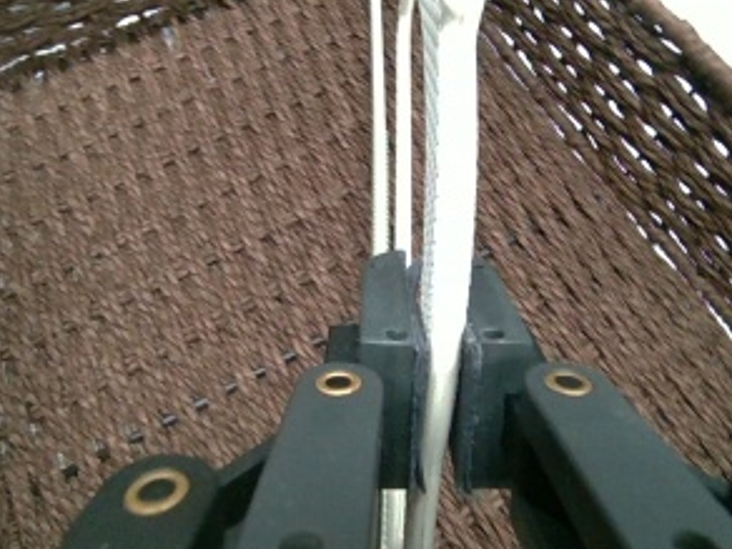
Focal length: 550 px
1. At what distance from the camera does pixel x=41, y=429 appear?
about 0.192 meters
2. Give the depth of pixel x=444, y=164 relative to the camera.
about 0.079 meters
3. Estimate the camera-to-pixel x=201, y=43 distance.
about 0.256 meters
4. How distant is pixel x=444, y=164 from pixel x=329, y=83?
about 0.183 meters
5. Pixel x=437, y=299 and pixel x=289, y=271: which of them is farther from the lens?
pixel x=289, y=271
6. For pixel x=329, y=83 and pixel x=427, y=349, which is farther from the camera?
pixel x=329, y=83
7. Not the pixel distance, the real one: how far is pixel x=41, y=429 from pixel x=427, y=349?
about 0.171 meters
